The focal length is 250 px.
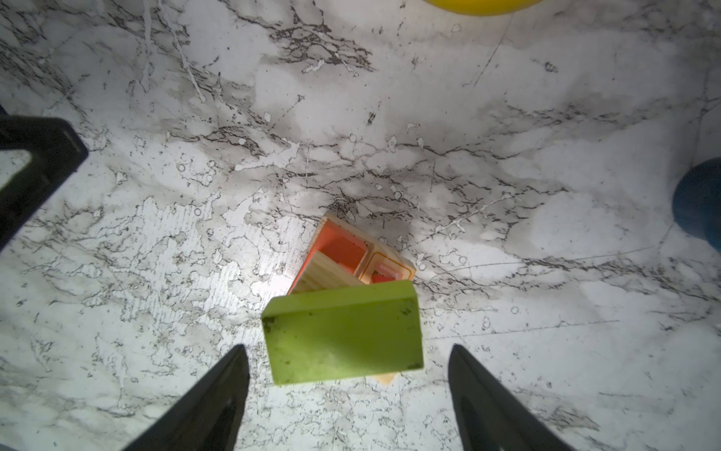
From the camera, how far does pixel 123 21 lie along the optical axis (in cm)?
16.5

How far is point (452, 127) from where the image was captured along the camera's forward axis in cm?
16.7

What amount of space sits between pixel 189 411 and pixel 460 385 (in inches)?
3.24

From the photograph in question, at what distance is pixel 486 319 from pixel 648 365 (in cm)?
12.5

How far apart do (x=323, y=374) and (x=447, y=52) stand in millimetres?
183

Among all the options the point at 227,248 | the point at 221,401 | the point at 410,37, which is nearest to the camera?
the point at 221,401

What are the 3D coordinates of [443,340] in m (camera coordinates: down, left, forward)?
(0.088, -0.071, 0.191)

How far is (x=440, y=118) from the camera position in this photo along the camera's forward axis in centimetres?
16.6

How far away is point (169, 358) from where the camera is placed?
203 millimetres

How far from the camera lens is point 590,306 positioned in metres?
0.18

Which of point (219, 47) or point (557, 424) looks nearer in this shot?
point (219, 47)

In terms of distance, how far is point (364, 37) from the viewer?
160 millimetres

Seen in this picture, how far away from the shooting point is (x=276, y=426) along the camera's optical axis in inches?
8.25

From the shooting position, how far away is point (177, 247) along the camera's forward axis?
188mm

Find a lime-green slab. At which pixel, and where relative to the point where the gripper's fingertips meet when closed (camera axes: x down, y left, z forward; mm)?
[343,332], offset (-9, 2, 2)

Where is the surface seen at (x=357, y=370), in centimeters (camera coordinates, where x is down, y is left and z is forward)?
(5.7, -0.3, 9.9)

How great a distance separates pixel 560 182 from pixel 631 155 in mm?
46

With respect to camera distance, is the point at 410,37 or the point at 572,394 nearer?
the point at 410,37
